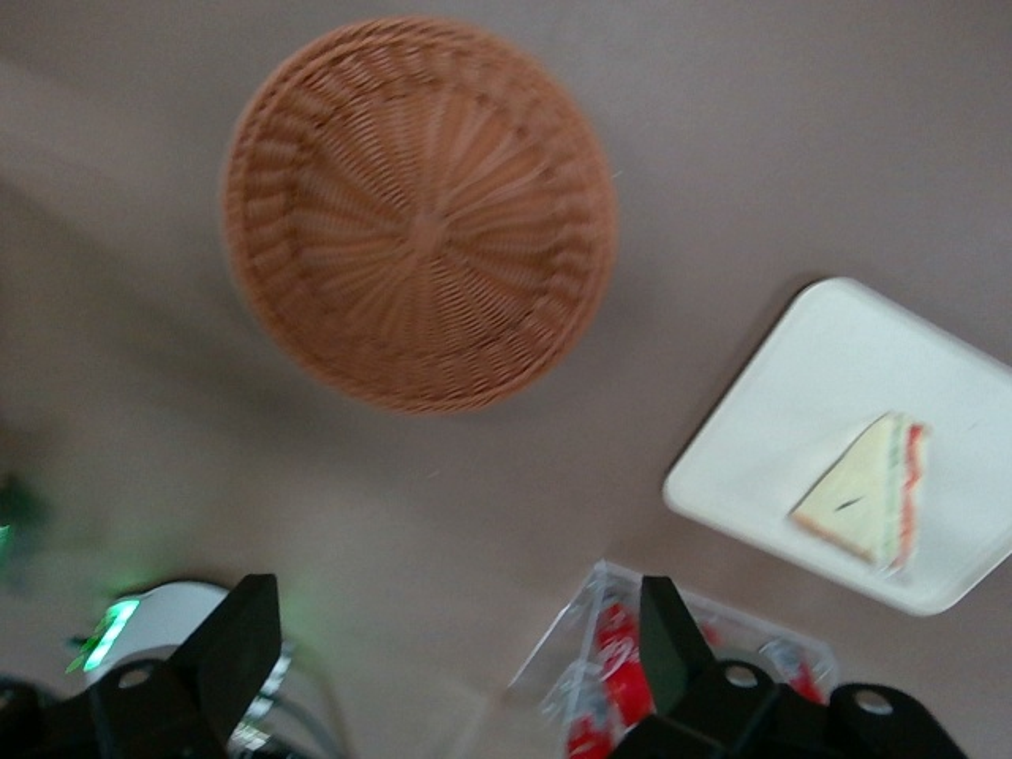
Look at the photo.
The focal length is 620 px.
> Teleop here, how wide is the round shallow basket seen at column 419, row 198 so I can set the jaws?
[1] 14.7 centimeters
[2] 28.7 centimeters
[2] 28.7 centimeters
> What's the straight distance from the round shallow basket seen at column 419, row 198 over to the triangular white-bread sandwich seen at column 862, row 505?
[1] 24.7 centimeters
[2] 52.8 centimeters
[2] 52.8 centimeters
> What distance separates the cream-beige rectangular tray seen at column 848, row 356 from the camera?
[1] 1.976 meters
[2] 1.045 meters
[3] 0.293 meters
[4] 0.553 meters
[4] 0.553 meters
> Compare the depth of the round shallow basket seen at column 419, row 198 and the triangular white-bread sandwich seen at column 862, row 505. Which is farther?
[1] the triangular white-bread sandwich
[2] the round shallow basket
[1] the triangular white-bread sandwich
